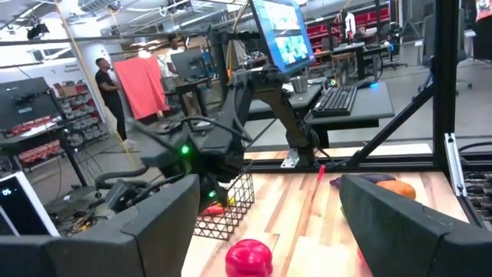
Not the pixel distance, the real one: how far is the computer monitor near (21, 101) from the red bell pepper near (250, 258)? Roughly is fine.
approximately 3245 millimetres
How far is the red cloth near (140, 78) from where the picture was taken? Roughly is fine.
approximately 5799 millimetres
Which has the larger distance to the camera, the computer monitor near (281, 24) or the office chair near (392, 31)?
the office chair
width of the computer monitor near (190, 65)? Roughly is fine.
approximately 541 millimetres
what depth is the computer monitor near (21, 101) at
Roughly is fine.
approximately 2574 millimetres
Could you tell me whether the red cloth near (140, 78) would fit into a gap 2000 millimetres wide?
yes
